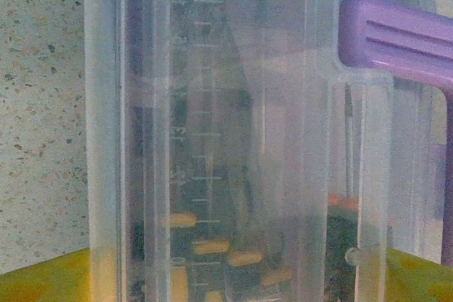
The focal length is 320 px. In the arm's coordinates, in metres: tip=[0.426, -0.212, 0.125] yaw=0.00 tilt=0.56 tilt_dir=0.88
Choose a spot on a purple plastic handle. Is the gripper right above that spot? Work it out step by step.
Purple plastic handle: pixel (430, 48)
Going straight down, the gripper lands at: (236, 266)
Gap right in the picture ≈ 0.062 m
Gap up in the picture ≈ 0.066 m
Picture right, in the arm's axes = (cos(yaw), sin(yaw)) = (cos(0.00), sin(0.00)) = (1.000, 0.000)
Picture up, in the arm's axes = (-sin(yaw), cos(yaw)) = (0.000, 1.000)
Move = gap right × picture right + gap up × picture up = 0.062 × (1.000, 0.000) + 0.066 × (0.000, 1.000) = (0.062, 0.066) m
Goal = tip + move = (0.426, -0.212) + (0.062, 0.066) = (0.488, -0.146) m
Distance to move = √(0.062² + 0.066²) = 0.091 m
Lined up (within 0.02 m)? 0.091 ≥ 0.02, so no
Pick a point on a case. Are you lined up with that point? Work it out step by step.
Case: pixel (267, 152)
Going straight down, the gripper lands at: (236, 266)
Gap right in the picture ≈ 0.009 m
Gap up in the picture ≈ 0.034 m
Picture right, in the arm's axes = (cos(yaw), sin(yaw)) = (cos(0.00), sin(0.00)) = (1.000, 0.000)
Picture up, in the arm's axes = (-sin(yaw), cos(yaw)) = (0.000, 1.000)
Move = gap right × picture right + gap up × picture up = 0.009 × (1.000, 0.000) + 0.034 × (0.000, 1.000) = (0.009, 0.034) m
Goal = tip + move = (0.426, -0.212) + (0.009, 0.034) = (0.435, -0.178) m
Distance to move = √(0.009² + 0.034²) = 0.035 m
Lined up (within 0.02 m)? 0.035 ≥ 0.02, so no
